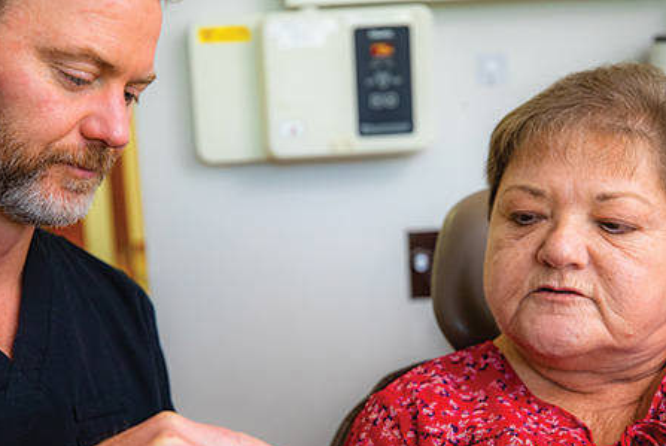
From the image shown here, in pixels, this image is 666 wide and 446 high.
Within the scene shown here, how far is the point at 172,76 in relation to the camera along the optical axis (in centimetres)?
221

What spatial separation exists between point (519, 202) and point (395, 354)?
1156 mm

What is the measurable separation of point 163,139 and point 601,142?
1.28 metres

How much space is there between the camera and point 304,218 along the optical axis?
2290 mm

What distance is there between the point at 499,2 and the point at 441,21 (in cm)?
15

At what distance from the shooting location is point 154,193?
2.25 meters

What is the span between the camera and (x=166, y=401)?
138 centimetres

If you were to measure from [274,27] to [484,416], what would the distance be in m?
1.21

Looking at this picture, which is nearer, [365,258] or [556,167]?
[556,167]

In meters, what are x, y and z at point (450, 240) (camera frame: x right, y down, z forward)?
(0.20, 0.03, 1.50)

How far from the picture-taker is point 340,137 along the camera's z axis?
7.17 ft

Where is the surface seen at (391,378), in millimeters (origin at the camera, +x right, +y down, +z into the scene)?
(99, 264, 1506)

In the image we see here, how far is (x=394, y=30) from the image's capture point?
2148mm

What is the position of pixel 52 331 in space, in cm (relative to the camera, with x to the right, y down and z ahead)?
(-38, 15, 121)

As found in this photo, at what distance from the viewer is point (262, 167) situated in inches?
89.2

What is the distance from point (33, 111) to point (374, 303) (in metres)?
1.39

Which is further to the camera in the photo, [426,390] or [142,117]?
[142,117]

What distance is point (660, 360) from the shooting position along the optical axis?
1302mm

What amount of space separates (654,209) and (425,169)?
1.10 metres

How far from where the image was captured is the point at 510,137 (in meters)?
1.30

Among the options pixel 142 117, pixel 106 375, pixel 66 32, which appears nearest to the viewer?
pixel 66 32

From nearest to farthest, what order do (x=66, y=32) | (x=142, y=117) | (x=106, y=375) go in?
(x=66, y=32) < (x=106, y=375) < (x=142, y=117)
